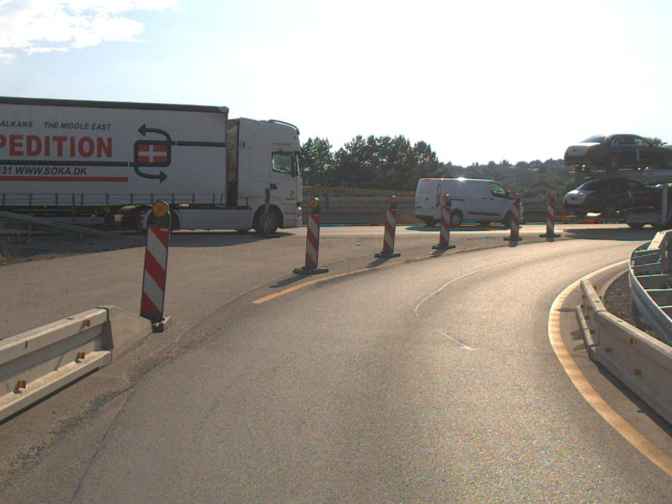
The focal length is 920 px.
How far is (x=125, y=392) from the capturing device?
7.49m

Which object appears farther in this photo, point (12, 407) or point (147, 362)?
point (147, 362)

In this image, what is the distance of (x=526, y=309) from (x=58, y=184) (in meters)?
17.8

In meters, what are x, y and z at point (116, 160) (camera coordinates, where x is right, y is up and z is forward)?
(-6.92, 2.75, 28.62)

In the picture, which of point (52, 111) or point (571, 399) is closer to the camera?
point (571, 399)

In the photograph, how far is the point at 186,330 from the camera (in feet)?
36.1

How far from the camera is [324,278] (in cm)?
1799

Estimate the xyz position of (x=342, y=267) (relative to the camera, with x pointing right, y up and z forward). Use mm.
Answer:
(136, -326, 20363)

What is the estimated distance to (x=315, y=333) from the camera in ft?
37.4

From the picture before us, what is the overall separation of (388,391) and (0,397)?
3268 mm

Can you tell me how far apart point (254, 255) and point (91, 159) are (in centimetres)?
856

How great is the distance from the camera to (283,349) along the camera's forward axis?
10.0 metres

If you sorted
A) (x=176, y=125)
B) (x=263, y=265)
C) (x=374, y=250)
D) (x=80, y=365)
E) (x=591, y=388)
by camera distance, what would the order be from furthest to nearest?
(x=176, y=125) → (x=374, y=250) → (x=263, y=265) → (x=591, y=388) → (x=80, y=365)

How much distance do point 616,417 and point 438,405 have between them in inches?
60.5

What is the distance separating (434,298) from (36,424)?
9832mm

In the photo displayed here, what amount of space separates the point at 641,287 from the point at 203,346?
651cm

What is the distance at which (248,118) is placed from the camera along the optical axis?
30866 millimetres

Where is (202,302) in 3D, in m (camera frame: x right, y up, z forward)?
(-2.02, -0.72, 13.96)

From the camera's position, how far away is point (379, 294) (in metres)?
15.7

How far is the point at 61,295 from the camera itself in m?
13.8

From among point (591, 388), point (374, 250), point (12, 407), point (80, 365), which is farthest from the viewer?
point (374, 250)

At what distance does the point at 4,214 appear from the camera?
79.6 ft

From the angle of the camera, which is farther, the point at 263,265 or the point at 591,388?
the point at 263,265
